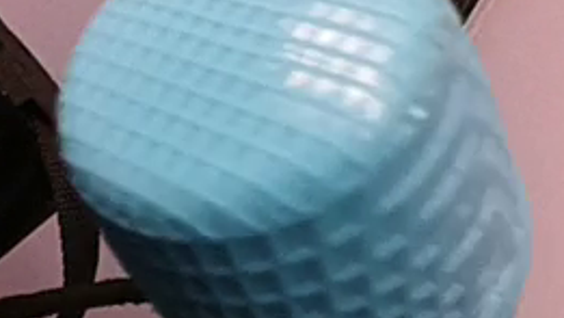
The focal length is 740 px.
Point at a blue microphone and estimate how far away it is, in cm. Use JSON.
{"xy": [282, 137], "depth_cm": 5.3}
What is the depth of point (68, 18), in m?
0.503
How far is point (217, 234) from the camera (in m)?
0.056
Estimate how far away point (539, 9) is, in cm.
72.0
